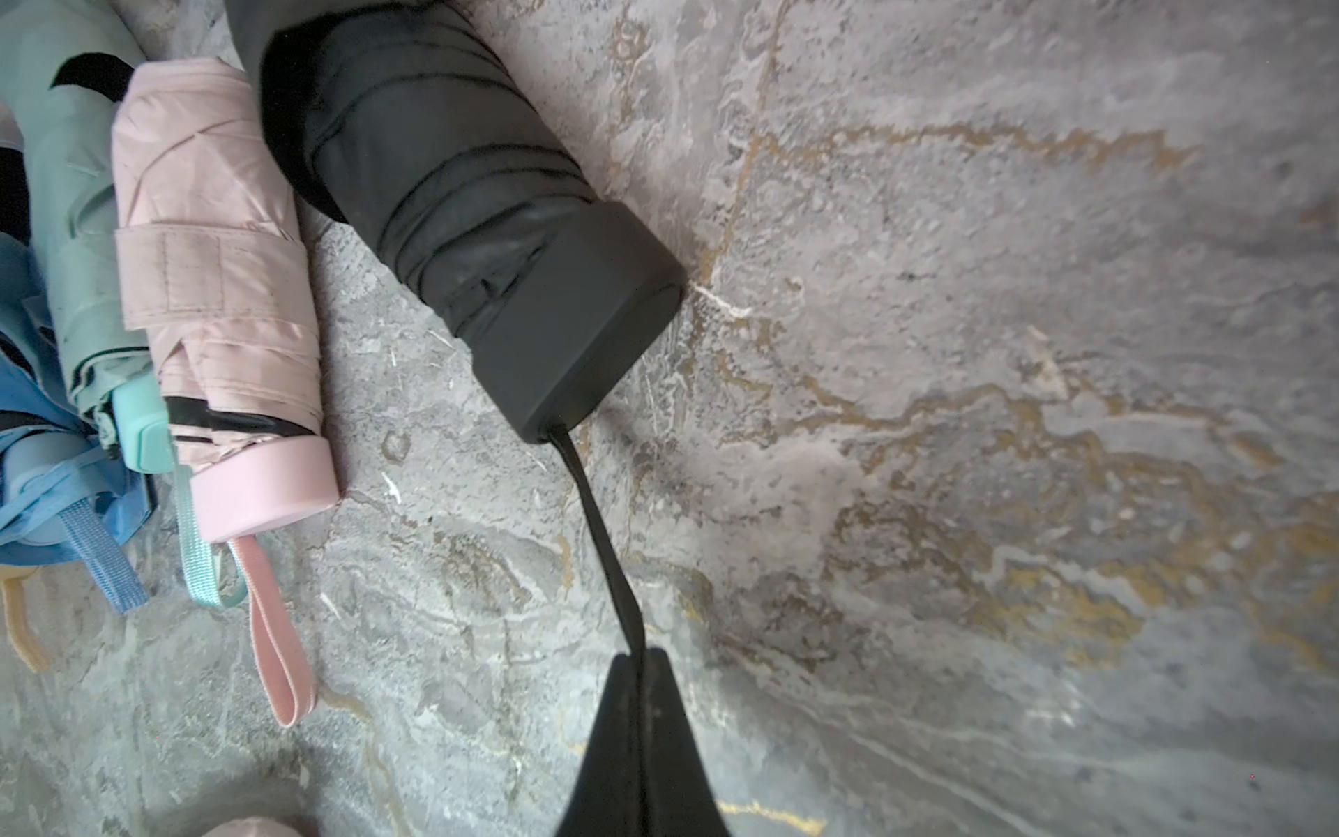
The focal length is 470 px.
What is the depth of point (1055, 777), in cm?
8.6
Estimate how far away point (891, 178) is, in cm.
10.0
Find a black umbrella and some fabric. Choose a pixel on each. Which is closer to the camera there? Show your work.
Black umbrella: pixel (411, 144), depth ≈ 11.6 cm
Fabric: pixel (211, 254), depth ≈ 15.8 cm
Comparison: 11.6 < 15.8
Closer: black umbrella
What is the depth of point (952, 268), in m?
0.095
